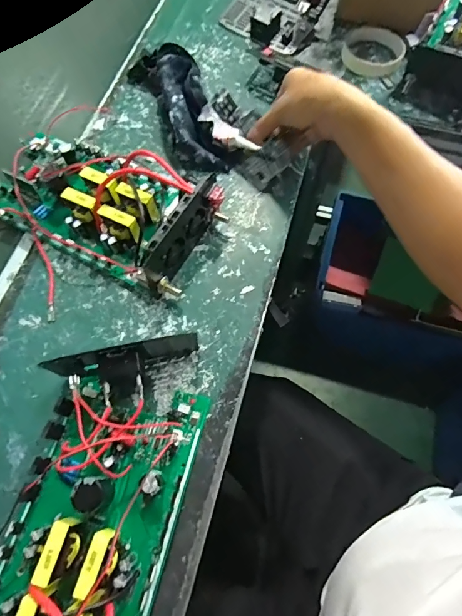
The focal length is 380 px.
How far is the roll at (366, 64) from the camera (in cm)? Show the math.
Edge pixels: (341, 52), (405, 52)
Actual span ~ 9.2 cm
Span in pixels = 405 - 341 = 64 px
Distance = focal length * actual span / span in pixels = 380 * 9.2 / 64 = 54.6 cm
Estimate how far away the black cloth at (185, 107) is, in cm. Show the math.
Edge pixels: (161, 45), (227, 173)
Actual span ~ 18.0 cm
Span in pixels = sqrt((227 - 161)**2 + (173 - 45)**2) = 144 px
Distance = focal length * actual span / span in pixels = 380 * 18.0 / 144 = 47.5 cm
